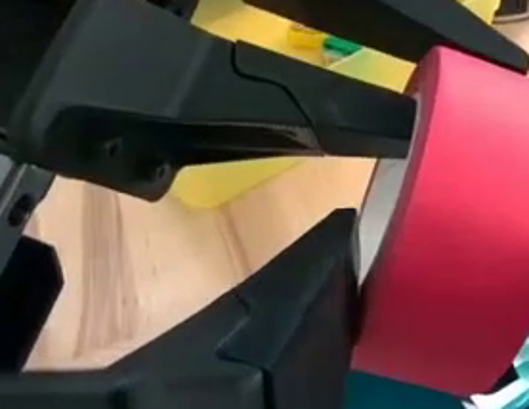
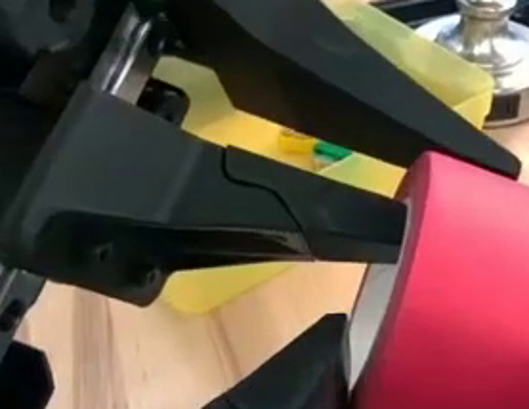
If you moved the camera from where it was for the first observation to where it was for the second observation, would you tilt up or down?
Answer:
Up
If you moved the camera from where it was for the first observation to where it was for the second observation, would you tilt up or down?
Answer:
Up
